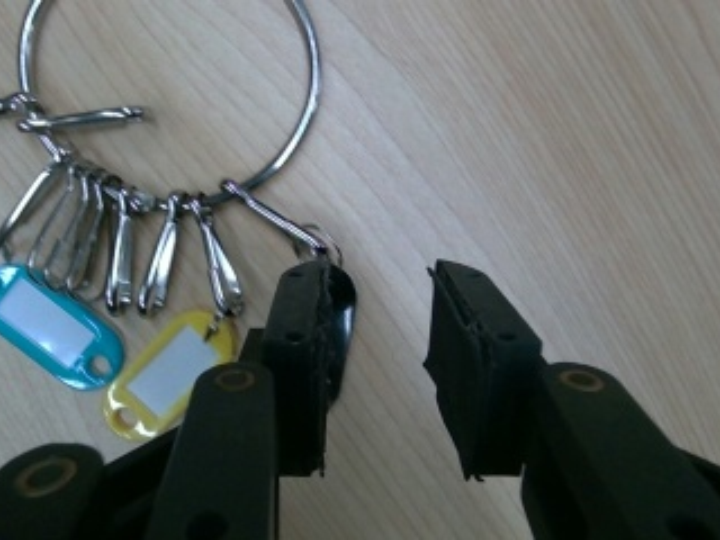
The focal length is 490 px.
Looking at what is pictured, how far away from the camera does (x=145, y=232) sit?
0.144m

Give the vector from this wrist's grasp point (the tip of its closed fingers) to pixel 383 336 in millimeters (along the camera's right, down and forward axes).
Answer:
(3, 14, 40)

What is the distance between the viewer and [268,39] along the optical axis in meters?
0.145

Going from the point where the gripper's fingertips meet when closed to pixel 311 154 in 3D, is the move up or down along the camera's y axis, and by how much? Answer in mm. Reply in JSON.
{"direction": "up", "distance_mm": 42}

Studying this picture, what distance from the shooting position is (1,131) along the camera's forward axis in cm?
13.9

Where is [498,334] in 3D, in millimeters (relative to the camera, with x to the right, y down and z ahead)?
(21, 10, 76)

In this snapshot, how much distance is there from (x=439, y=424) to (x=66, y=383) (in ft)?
0.377

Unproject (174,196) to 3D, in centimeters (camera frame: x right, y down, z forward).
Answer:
(-5.5, -2.2, 14.3)

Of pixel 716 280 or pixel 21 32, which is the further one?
pixel 716 280

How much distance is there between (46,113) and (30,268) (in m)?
0.046

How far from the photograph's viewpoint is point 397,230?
152mm

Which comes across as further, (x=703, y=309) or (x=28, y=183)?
(x=703, y=309)

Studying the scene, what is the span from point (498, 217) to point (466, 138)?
0.026 m

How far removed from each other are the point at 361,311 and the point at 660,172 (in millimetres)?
104

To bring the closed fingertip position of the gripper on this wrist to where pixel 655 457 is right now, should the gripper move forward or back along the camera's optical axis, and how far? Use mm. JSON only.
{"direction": "back", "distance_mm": 56}

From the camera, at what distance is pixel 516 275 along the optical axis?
0.156 m

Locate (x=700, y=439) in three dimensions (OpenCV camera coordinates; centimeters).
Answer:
(11.1, 5.6, 16.4)

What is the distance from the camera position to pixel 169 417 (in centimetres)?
14.5

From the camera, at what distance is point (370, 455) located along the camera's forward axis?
0.155 metres

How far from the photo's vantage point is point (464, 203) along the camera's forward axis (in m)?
0.153

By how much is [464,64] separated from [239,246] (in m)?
0.088

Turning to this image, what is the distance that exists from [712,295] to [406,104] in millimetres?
116

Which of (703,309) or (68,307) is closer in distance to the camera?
(68,307)

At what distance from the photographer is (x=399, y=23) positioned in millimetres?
148

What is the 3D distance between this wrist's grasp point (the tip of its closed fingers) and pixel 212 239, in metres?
0.059
